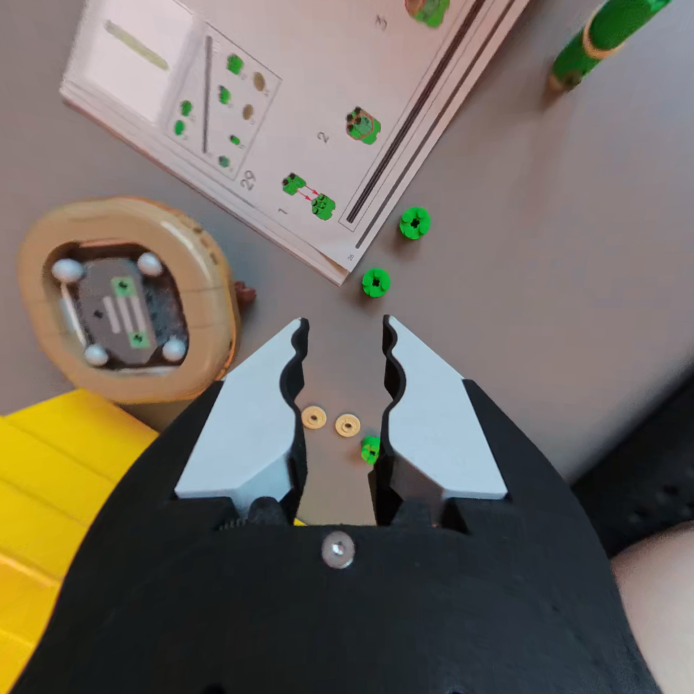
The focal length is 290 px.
Tell me which of pixel x=406, y=25 and pixel x=322, y=565 is more distant from the lens.
Answer:
pixel x=406, y=25
Tell me how far into the scene pixel x=71, y=69 sits, measured from the camera.
Answer:
149mm
Does pixel x=639, y=202 fall at a range of less than 300mm from the camera? (Y/N)
Answer:
Y
Camera-to-pixel x=282, y=130 range?
Answer:
153mm
How far into the scene is pixel x=576, y=239, counting from the camera?
Answer:
162mm
Can you tell how far pixel x=283, y=303 is from the camera?
Answer:
182mm
